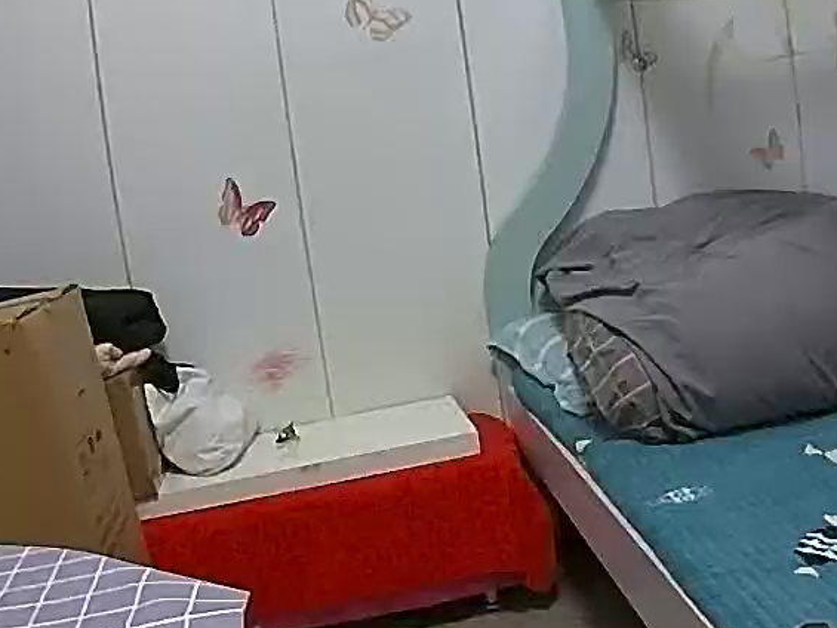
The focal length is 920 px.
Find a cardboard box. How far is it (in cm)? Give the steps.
Location: (126, 399)
Edges: (121, 377), (152, 496)
Size in pixels = √((152 - 121)² + (496 - 377)²) = 123 px
True size ≈ 24.0 cm
Depth = focal length × true size / size in pixels = 920 × 24.0 / 123 = 179.5 cm
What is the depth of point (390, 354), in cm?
205.0
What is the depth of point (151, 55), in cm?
182.4
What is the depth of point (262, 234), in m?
1.95
